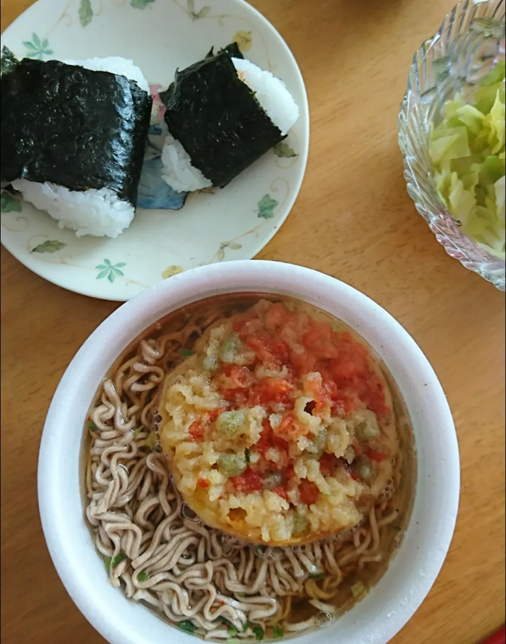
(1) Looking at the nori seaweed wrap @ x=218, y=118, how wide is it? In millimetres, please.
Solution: 49 millimetres
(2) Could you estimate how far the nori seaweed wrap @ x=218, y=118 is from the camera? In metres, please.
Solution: 0.362 metres
